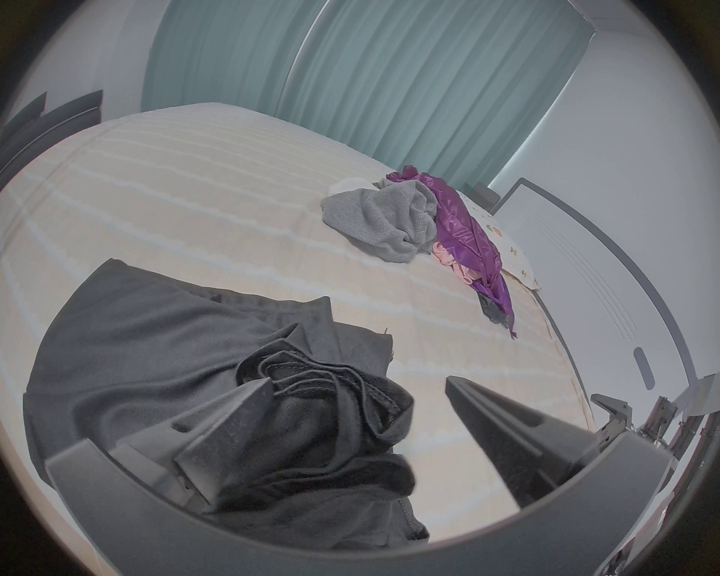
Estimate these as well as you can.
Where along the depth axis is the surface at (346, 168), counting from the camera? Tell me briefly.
Close to 59 cm.

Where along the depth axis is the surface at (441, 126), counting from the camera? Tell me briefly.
Close to 105 cm.

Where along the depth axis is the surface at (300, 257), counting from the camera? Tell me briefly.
Close to 23 cm.

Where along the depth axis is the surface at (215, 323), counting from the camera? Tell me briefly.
Close to 13 cm.

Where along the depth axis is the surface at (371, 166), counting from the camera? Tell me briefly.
Close to 81 cm.

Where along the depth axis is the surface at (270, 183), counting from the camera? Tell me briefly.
Close to 31 cm.

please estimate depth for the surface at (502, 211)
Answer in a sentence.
It's 106 cm away.

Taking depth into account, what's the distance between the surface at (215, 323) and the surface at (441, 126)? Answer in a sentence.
I'd say 164 cm.

